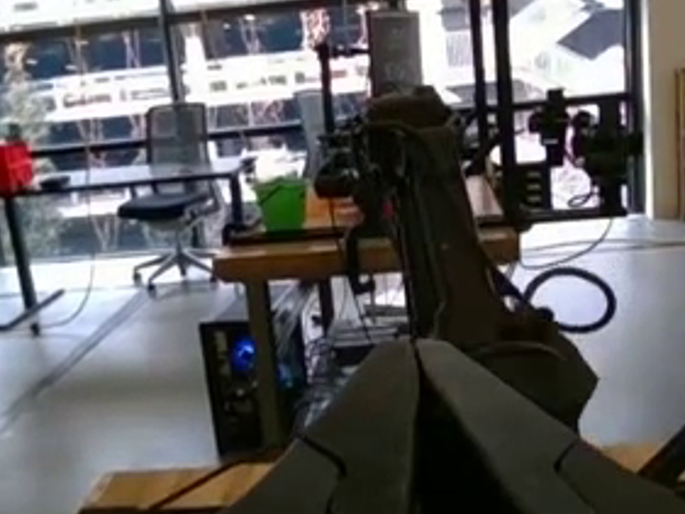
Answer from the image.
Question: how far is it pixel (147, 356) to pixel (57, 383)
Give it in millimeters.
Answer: approx 411 millimeters

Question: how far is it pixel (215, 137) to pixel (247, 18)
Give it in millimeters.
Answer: approx 724 millimeters

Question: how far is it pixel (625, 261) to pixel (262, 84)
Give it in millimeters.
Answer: approx 2289 millimeters

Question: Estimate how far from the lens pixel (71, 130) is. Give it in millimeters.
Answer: Around 4834 millimeters.

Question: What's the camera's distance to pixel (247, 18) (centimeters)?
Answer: Pixel (247, 18) sits about 458 centimeters away.

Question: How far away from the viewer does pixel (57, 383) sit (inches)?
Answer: It's roughly 138 inches from the lens.

